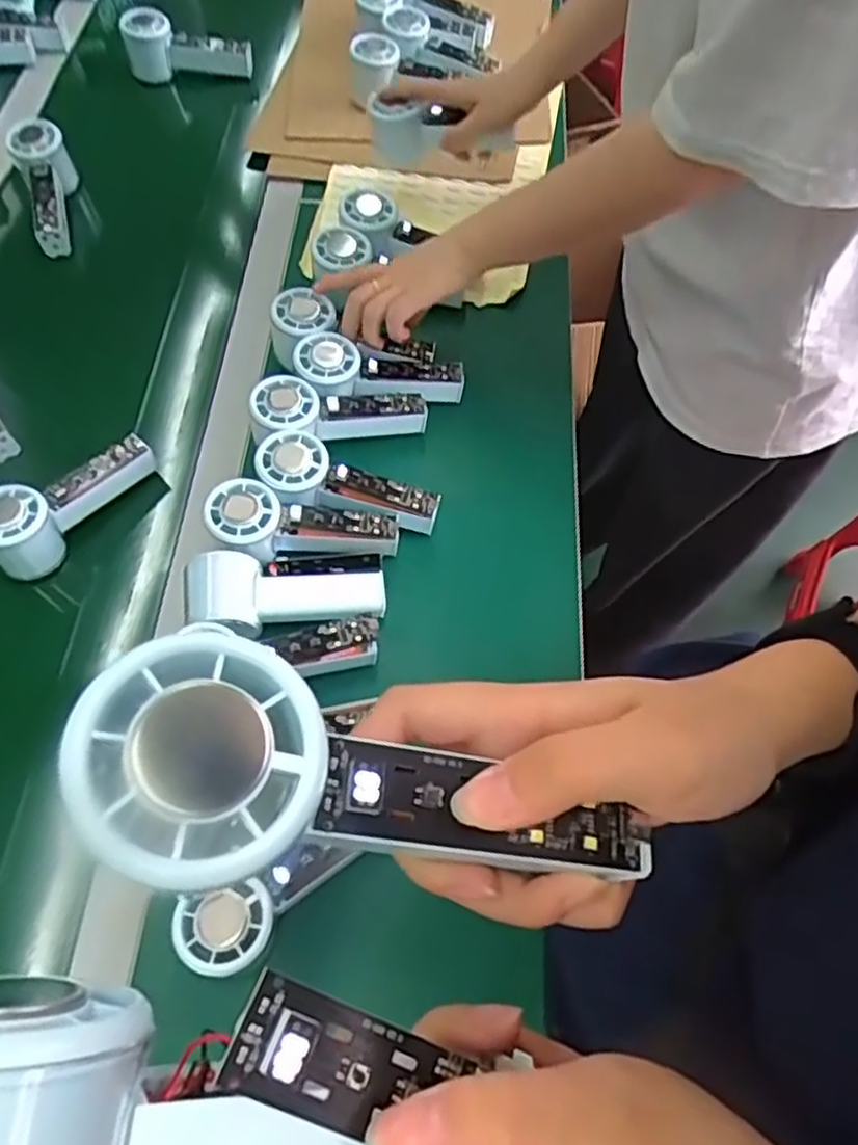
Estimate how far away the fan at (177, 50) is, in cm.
88.3
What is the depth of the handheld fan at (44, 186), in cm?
78.6
